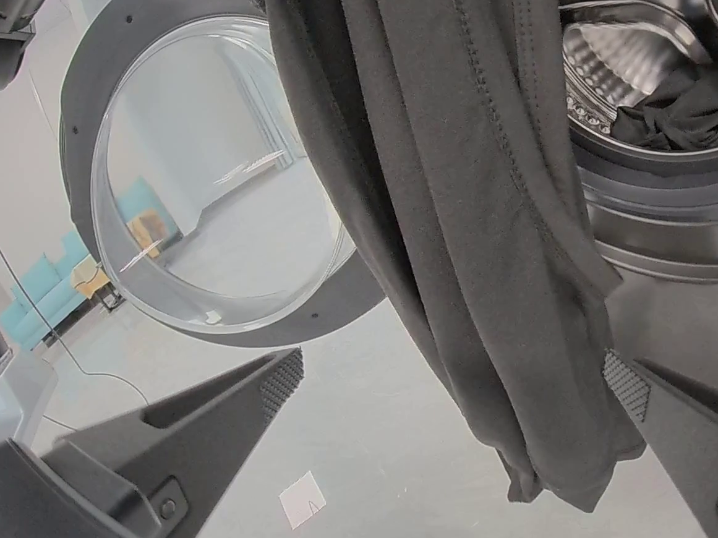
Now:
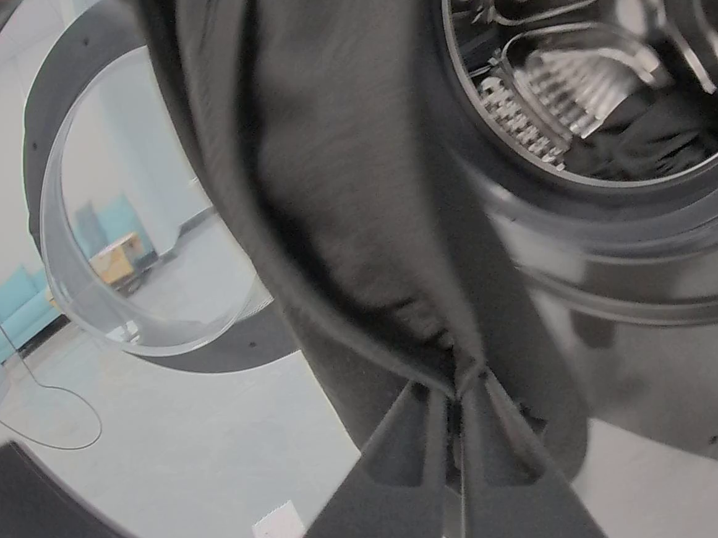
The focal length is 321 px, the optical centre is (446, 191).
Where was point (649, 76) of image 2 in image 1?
[687, 50]
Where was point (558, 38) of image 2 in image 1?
[594, 12]
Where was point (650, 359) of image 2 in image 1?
[693, 315]
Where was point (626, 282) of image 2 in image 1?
[678, 244]
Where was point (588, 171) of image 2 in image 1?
[637, 141]
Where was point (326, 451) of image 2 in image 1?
[375, 417]
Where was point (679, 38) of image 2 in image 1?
[715, 16]
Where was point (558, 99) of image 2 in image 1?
[592, 71]
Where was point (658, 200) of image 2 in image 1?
[707, 170]
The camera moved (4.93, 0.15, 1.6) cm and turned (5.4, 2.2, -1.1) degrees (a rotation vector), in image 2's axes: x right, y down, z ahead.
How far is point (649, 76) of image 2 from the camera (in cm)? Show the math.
Same point in image 1: (687, 50)
Lens distortion: too large to triangulate
Estimated depth ≈ 37.2 cm
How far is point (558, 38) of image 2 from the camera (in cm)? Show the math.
Same point in image 1: (594, 12)
Lens distortion: too large to triangulate
Estimated depth ≈ 45.1 cm
